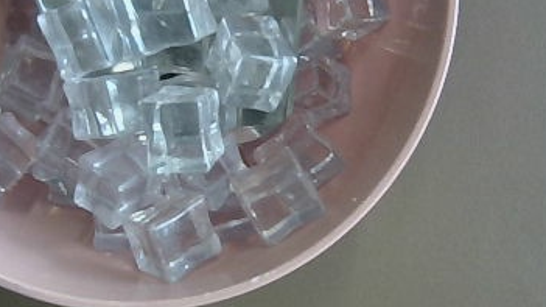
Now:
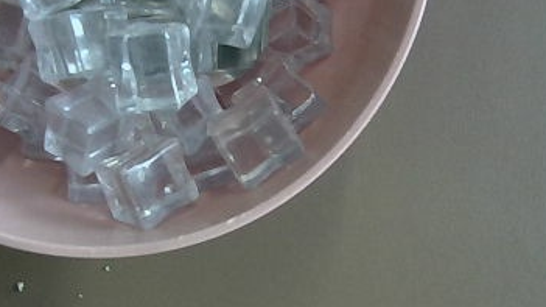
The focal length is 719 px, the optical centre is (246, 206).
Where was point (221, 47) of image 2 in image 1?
[248, 110]
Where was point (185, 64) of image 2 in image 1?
[214, 125]
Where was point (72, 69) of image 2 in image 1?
[106, 130]
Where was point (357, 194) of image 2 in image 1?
[369, 241]
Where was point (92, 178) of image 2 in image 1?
[119, 230]
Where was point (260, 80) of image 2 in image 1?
[282, 137]
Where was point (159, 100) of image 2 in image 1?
[187, 160]
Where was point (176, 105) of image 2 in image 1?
[205, 166]
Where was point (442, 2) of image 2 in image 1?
[455, 58]
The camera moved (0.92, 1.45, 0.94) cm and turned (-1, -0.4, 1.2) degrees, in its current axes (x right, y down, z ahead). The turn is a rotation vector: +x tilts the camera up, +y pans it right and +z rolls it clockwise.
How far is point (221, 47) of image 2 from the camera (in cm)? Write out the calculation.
Match in image 1: (248, 110)
Lens distortion: small
Corrected for the turn = (248, 110) rotated by (1, 0.4, -1.2) degrees = (251, 97)
Disparity in y = 97 - 47 = 50 px
Pixels from centre = 97 - 206 = -109 px
Depth = (focal length * move down - pixels from centre * move ahead) / disparity = (719 * 1.45 - (-109) * 0.94) / 50 = (1042.55 - (-102.46)) / 50 = 1145.01 / 50 = 22.9 cm
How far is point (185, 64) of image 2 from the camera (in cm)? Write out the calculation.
Match in image 1: (214, 125)
Lens distortion: small
Corrected for the turn = (214, 125) rotated by (1, 0.4, -1.2) degrees = (217, 113)
Disparity in y = 113 - 64 = 49 px
Pixels from centre = 113 - 206 = -93 px
Depth = (focal length * move down - pixels from centre * move ahead) / disparity = (719 * 1.45 - (-93) * 0.94) / 49 = (1042.55 - (-87.42)) / 49 = 1129.97 / 49 = 23.1 cm
